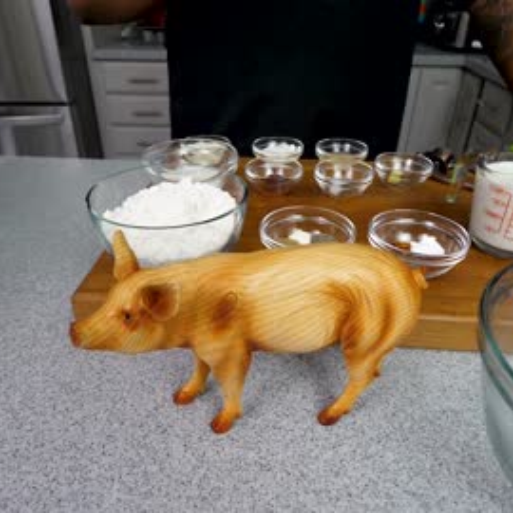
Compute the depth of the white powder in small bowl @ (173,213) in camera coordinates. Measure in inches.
About 17 inches.
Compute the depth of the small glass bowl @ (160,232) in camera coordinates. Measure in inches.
About 16 inches.
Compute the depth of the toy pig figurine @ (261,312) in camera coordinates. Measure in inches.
About 13 inches.
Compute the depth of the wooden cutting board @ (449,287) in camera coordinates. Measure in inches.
About 18 inches.
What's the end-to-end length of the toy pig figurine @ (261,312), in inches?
About 8 inches.
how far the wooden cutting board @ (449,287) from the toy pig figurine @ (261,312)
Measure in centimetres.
About 22 centimetres.
